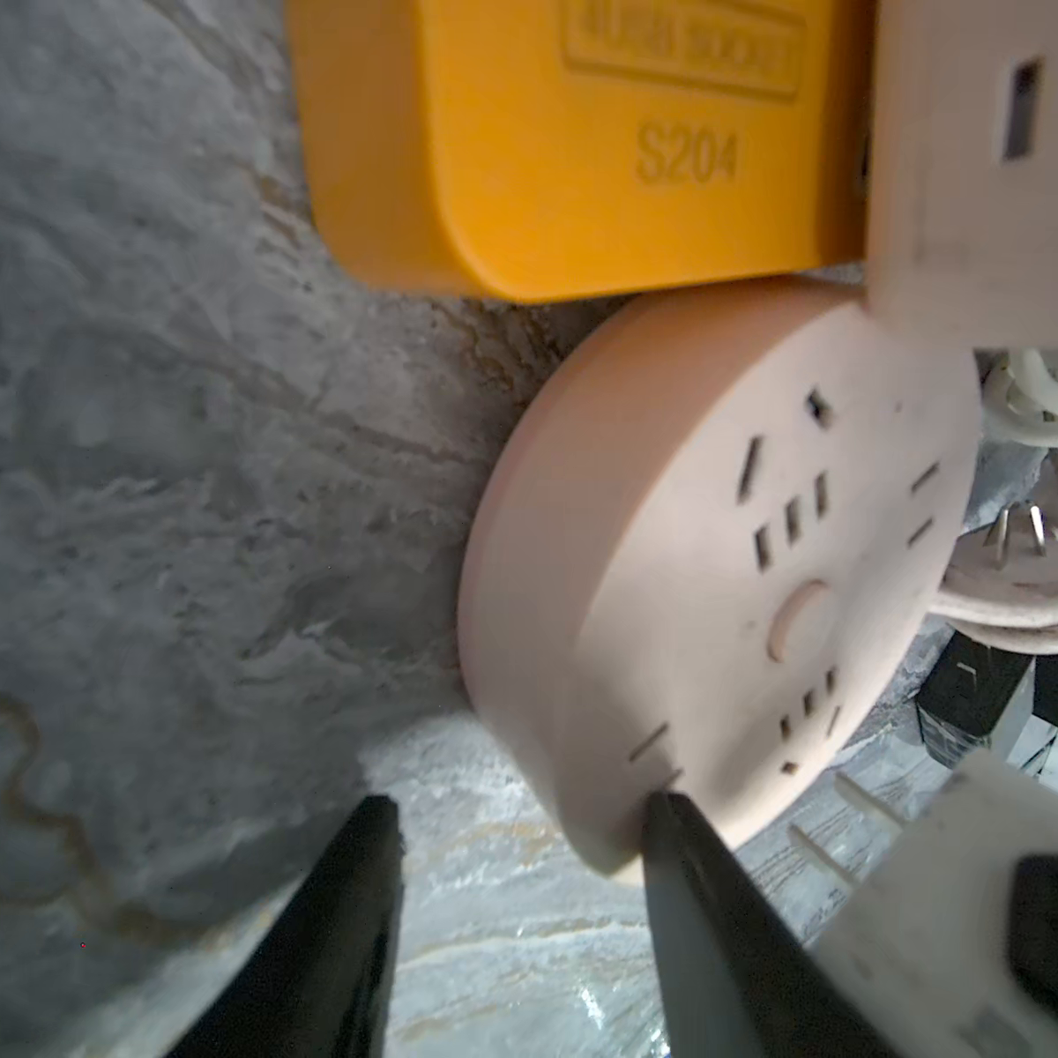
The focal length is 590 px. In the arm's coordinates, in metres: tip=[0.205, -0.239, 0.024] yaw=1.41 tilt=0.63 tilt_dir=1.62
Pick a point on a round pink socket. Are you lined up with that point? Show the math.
Round pink socket: pixel (698, 569)
Spot straight below the gripper: (471, 768)
Gap right in the picture ≈ 0.015 m
Gap up in the picture ≈ 0.048 m
Picture right, in the arm's axes = (cos(yaw), sin(yaw)) = (cos(1.41), sin(1.41)) = (0.160, 0.987)
Picture up, in the arm's axes = (-sin(yaw), cos(yaw)) = (-0.987, 0.160)
Move = gap right × picture right + gap up × picture up = 0.015 × (0.160, 0.987) + 0.048 × (-0.987, 0.160) = (-0.045, 0.022) m
Goal = tip + move = (0.205, -0.239) + (-0.045, 0.022) = (0.160, -0.217) m
Length of the move = √((-0.045)² + 0.022²) = 0.050 m
Lined up (within 0.02 m)? 0.050 ≥ 0.02, so no
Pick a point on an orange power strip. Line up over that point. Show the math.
Orange power strip: pixel (561, 155)
Spot straight below the gripper: (471, 768)
Gap right in the picture ≈ -0.005 m (measured parallel to the ground, though from here the point appears right of the landing spot)
Gap up in the picture ≈ 0.089 m
Picture right, in the arm's axes = (cos(yaw), sin(yaw)) = (cos(1.41), sin(1.41)) = (0.160, 0.987)
Picture up, in the arm's axes = (-sin(yaw), cos(yaw)) = (-0.987, 0.160)
Move = gap right × picture right + gap up × picture up = -0.005 × (0.160, 0.987) + 0.089 × (-0.987, 0.160) = (-0.089, 0.009) m
Goal = tip + move = (0.205, -0.239) + (-0.089, 0.009) = (0.116, -0.230) m
Length of the move = √((-0.089)² + 0.009²) = 0.089 m
Lined up already (within 0.02 m)? 0.089 ≥ 0.02, so no
